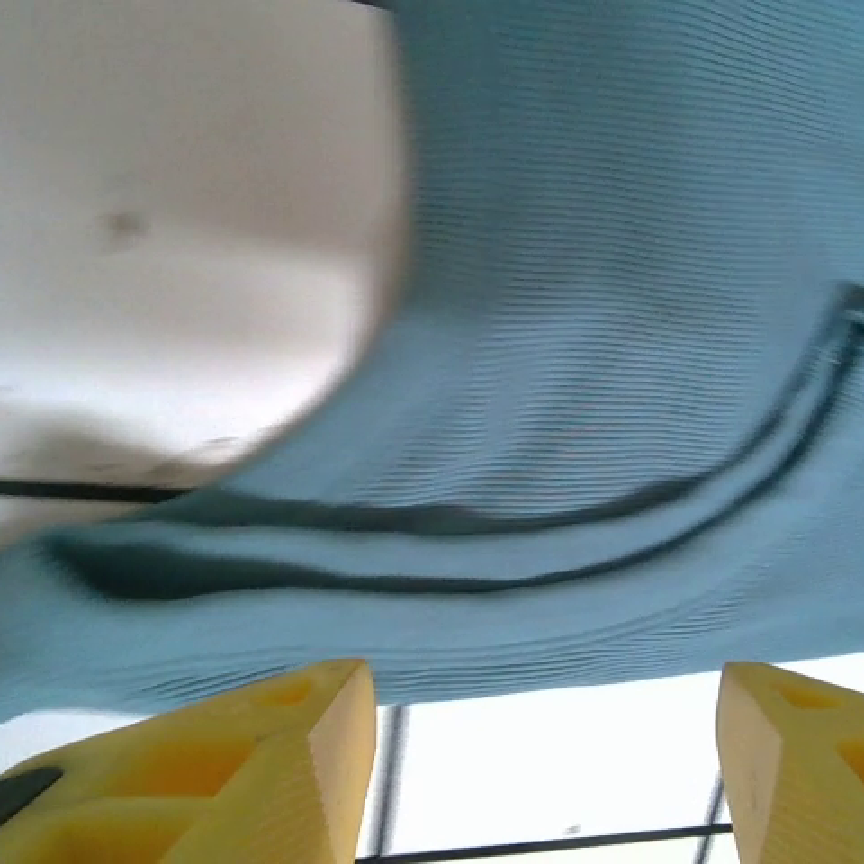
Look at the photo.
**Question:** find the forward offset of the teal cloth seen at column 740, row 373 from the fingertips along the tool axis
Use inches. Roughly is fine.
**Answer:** About 4 inches, forward only.

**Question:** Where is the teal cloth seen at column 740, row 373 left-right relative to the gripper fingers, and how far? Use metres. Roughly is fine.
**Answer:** My estimate is 0.05 metres right.

